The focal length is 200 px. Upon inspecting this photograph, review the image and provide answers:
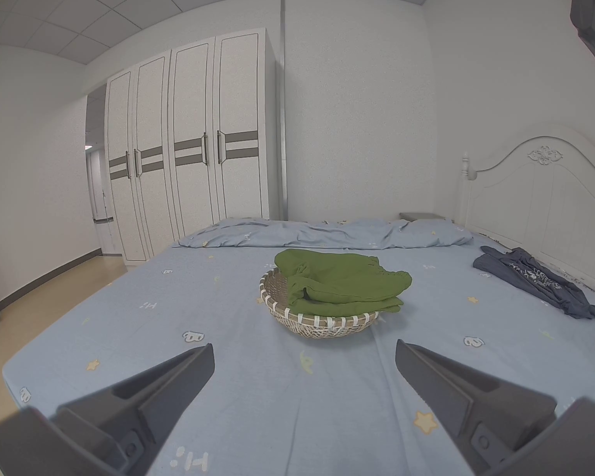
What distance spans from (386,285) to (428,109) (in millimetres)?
2172

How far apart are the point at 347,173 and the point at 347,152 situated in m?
0.195

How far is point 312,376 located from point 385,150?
1988mm

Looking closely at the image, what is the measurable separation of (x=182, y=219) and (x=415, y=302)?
167.6 centimetres

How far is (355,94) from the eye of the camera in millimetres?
1623

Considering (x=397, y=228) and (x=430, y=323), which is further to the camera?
(x=397, y=228)

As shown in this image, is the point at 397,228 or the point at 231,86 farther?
the point at 231,86

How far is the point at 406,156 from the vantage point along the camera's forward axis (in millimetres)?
1741

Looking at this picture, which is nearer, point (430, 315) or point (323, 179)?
point (430, 315)

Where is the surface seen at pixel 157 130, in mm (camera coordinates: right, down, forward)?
(-1136, -882, 1328)

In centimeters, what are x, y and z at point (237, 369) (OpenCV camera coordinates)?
(-10.5, 22.7, 29.9)

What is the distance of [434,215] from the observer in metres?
1.691

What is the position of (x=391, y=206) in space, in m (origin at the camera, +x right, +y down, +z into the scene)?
(0.938, -0.319, 1.875)

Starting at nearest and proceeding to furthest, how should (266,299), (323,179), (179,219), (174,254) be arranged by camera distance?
(266,299)
(174,254)
(179,219)
(323,179)

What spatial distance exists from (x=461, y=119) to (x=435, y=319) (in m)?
1.795

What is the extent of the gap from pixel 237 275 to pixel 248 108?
3.996ft

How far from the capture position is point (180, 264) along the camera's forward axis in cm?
76.9

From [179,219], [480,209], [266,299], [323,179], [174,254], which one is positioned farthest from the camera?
[323,179]

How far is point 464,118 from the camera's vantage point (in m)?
1.186

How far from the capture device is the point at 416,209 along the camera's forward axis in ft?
6.102

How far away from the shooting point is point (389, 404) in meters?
0.219

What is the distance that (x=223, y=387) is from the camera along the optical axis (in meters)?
0.262

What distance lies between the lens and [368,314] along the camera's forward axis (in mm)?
330
